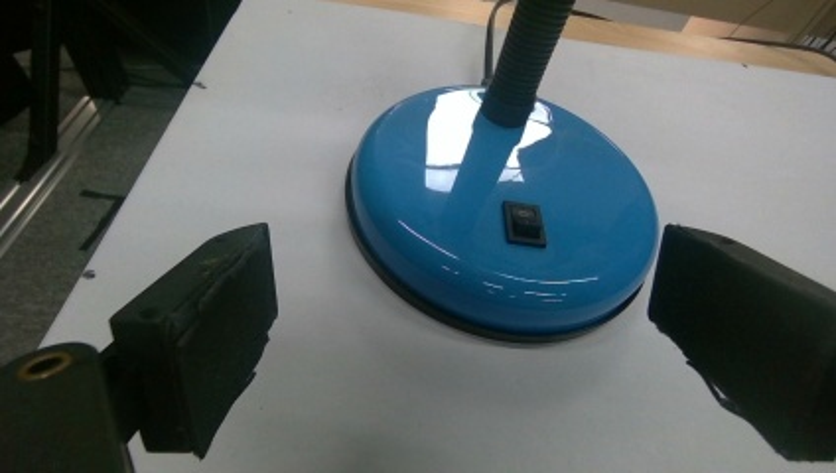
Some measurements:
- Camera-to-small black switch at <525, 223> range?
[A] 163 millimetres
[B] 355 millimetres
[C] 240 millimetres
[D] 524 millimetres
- [A]
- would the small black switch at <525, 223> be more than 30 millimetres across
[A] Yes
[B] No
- [B]
